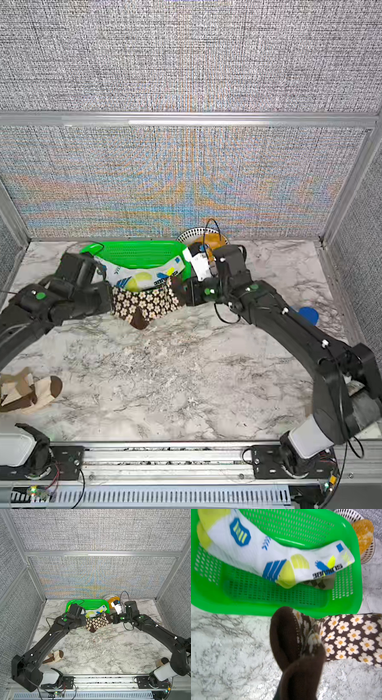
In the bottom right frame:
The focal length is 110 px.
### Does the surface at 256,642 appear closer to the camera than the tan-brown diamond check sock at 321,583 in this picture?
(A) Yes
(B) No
A

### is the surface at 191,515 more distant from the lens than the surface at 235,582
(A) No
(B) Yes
A

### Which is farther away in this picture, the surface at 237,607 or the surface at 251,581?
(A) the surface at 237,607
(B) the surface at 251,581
B

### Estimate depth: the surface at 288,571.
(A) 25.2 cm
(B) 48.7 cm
A

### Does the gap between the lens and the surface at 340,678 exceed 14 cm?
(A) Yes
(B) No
A

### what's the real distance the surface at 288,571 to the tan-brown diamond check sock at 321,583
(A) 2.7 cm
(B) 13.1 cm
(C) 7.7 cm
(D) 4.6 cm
B

